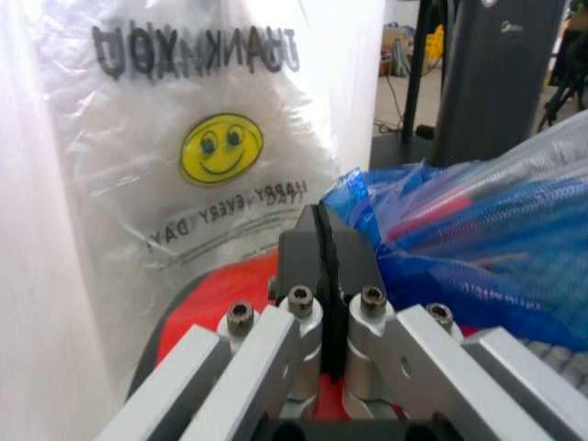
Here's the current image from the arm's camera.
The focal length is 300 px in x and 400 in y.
How long is the yellow smiley in reality? (in cm) Answer in a sentence. My estimate is 10.0 centimetres.
Where along the depth axis is the yellow smiley, counting from the camera? (in cm) Tell me briefly. 36.8 centimetres from the camera.
What's the camera depth reading for the smiley bag at (188, 105)? (in cm) Tell me briefly. Around 32.9 centimetres.
